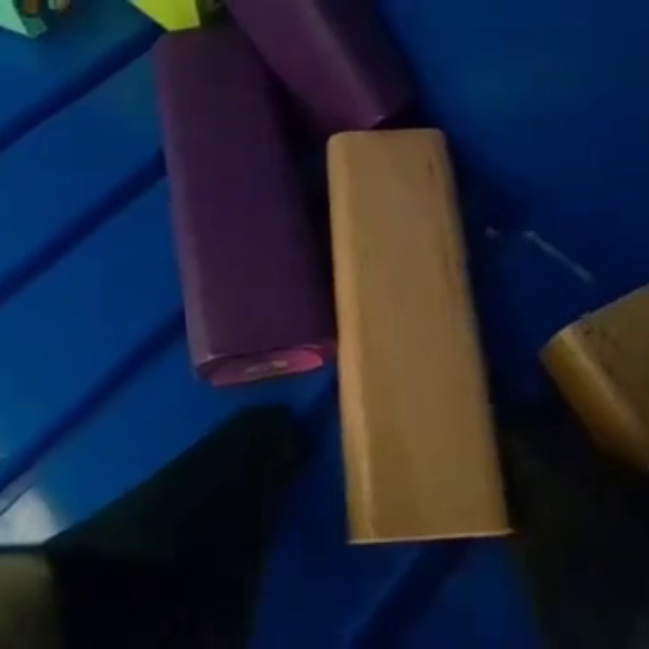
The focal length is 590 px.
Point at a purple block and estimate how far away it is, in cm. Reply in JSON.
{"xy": [255, 287], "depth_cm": 10.0}
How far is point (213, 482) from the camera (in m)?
0.071
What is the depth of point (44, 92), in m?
0.128
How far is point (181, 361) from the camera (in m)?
0.110
